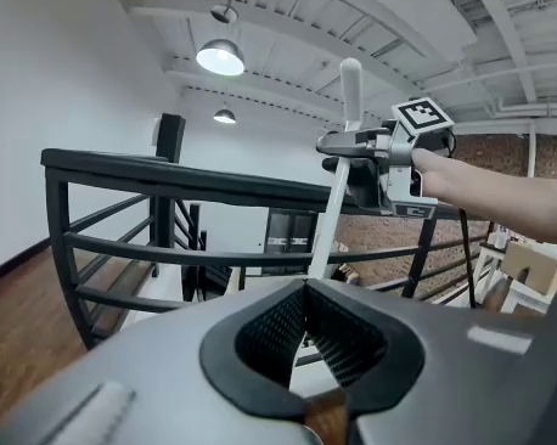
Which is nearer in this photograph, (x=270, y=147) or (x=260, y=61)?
(x=260, y=61)

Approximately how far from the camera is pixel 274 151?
5522 mm

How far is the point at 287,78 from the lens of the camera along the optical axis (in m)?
3.170

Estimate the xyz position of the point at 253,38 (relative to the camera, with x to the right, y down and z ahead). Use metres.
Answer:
(-0.484, -2.781, 1.990)

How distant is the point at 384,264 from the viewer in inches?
173.43

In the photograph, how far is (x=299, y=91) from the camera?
3.520 meters

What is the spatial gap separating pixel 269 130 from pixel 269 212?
2.664 m

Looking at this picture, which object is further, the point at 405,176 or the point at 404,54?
the point at 404,54

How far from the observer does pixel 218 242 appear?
5.946 metres

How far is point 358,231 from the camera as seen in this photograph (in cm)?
548.0

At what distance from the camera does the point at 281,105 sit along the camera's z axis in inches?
192.24

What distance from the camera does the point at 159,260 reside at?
0.464 metres

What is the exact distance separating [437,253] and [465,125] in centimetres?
269.6

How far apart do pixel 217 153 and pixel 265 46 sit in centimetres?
340.5

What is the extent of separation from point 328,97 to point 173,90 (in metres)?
3.805

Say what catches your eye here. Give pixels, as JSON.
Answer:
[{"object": "pole", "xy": [331, 231]}]

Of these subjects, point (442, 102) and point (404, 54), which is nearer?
point (404, 54)

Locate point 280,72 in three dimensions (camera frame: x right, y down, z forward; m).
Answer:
(-0.041, -2.992, 2.958)
